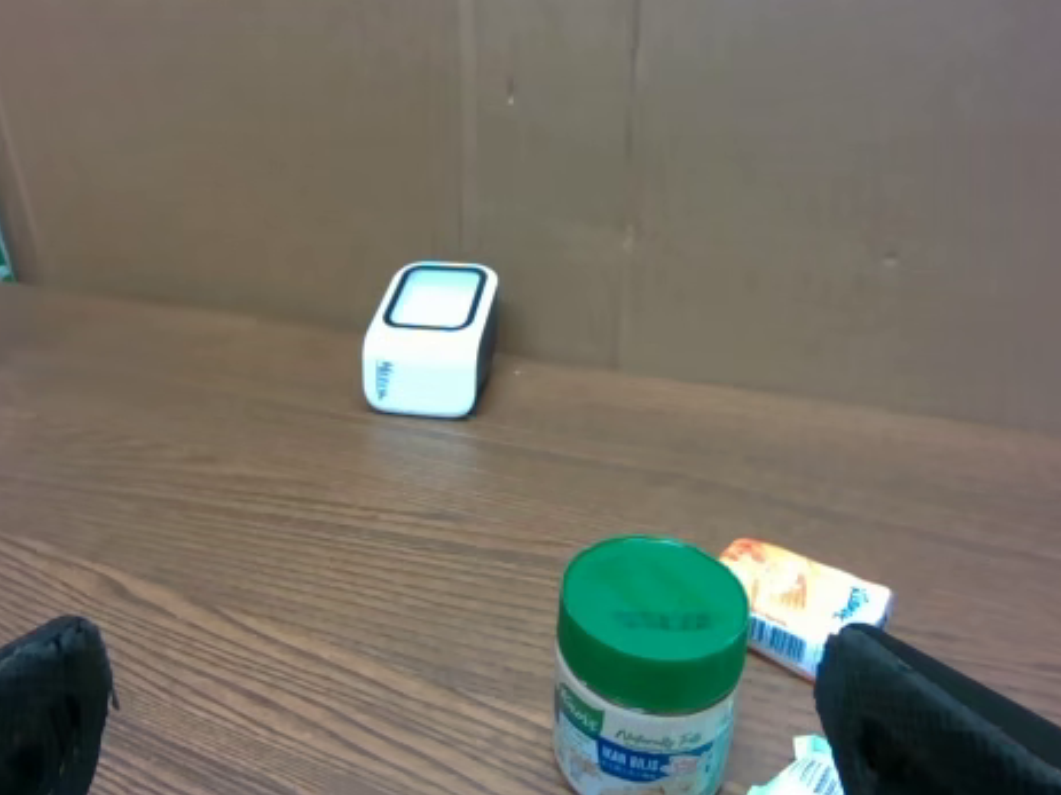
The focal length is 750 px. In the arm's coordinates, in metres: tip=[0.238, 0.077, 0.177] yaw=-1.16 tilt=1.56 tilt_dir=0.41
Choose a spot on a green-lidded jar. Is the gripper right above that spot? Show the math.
Green-lidded jar: pixel (654, 670)
Spot straight below the gripper: below the image
Offset right in the image ≈ 0.058 m
Offset up in the image ≈ 0.105 m
Image right, in the arm's axes = (cos(yaw), sin(yaw)) = (cos(-1.16), sin(-1.16)) = (0.399, -0.917)
Image up, in the arm's axes = (-sin(yaw), cos(yaw)) = (0.917, 0.399)
Move = offset right * image right + offset up * image up = 0.058 * (0.399, -0.917) + 0.105 * (0.917, 0.399) = (0.119, -0.011) m
New position = tip + move = (0.238, 0.077) + (0.119, -0.011) = (0.357, 0.066) m
Distance to move = sqrt(0.119^2 + (-0.011)^2) = 0.120 m
Lined up (within 0.02 m)? 0.120 >= 0.02, so no
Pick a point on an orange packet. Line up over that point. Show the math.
Orange packet: pixel (803, 603)
Spot straight below the gripper: below the image
Offset right in the image ≈ 0.149 m
Offset up in the image ≈ 0.192 m
Image right, in the arm's axes = (cos(yaw), sin(yaw)) = (cos(-1.16), sin(-1.16)) = (0.399, -0.917)
Image up, in the arm's axes = (-sin(yaw), cos(yaw)) = (0.917, 0.399)
Move = offset right * image right + offset up * image up = 0.149 * (0.399, -0.917) + 0.192 * (0.917, 0.399) = (0.236, -0.060) m
New position = tip + move = (0.238, 0.077) + (0.236, -0.060) = (0.474, 0.017) m
Distance to move = sqrt(0.236^2 + (-0.060)^2) = 0.244 m
Already lined up (within 0.02 m)? 0.244 >= 0.02, so no
